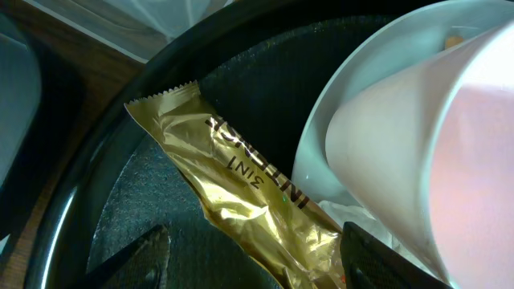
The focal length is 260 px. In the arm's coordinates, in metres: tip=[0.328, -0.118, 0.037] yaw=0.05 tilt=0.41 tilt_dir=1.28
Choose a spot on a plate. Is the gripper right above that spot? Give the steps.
Plate: pixel (407, 41)
Going straight down, the gripper lands at: (250, 222)
Gap right in the image ≈ 0.084 m
Gap up in the image ≈ 0.086 m
Image right, in the arm's axes = (cos(yaw), sin(yaw)) = (cos(0.05), sin(0.05)) = (0.999, 0.050)
Image up, in the arm's axes = (-sin(yaw), cos(yaw)) = (-0.050, 0.999)
Move = gap right · image right + gap up · image up = 0.084 · (0.999, 0.050) + 0.086 · (-0.050, 0.999) = (0.080, 0.090) m
New position = tip + move = (0.328, -0.118) + (0.080, 0.090) = (0.408, -0.028) m
Length of the move = √(0.080² + 0.090²) = 0.120 m
Lined up (within 0.02 m)? 0.120 ≥ 0.02, so no
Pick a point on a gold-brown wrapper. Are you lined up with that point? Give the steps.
Gold-brown wrapper: pixel (258, 208)
Going straight down, the gripper lands at: (250, 222)
Gap right in the image ≈ 0.003 m
Gap up in the image ≈ 0.006 m
Image right, in the arm's axes = (cos(yaw), sin(yaw)) = (cos(0.05), sin(0.05)) = (0.999, 0.050)
Image up, in the arm's axes = (-sin(yaw), cos(yaw)) = (-0.050, 0.999)
Move = gap right · image right + gap up · image up = 0.003 · (0.999, 0.050) + 0.006 · (-0.050, 0.999) = (0.003, 0.006) m
New position = tip + move = (0.328, -0.118) + (0.003, 0.006) = (0.331, -0.112) m
Length of the move = √(0.003² + 0.006²) = 0.007 m
Lined up (within 0.02 m)? 0.007 < 0.02, so yes
